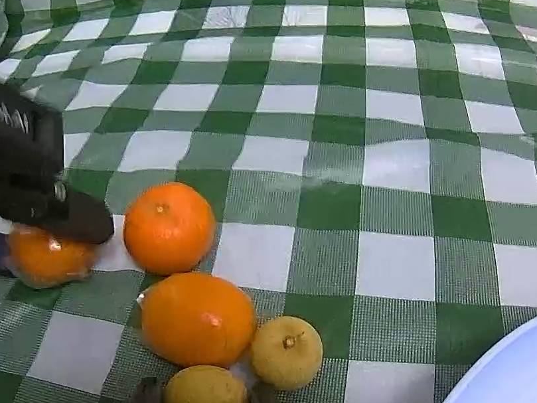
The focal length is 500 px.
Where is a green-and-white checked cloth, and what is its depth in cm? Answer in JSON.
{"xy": [441, 74], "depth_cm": 27.1}
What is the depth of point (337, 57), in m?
0.29
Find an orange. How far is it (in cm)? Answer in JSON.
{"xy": [198, 317], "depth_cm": 17.2}
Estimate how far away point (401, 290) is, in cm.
19.0
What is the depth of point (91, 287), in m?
0.21
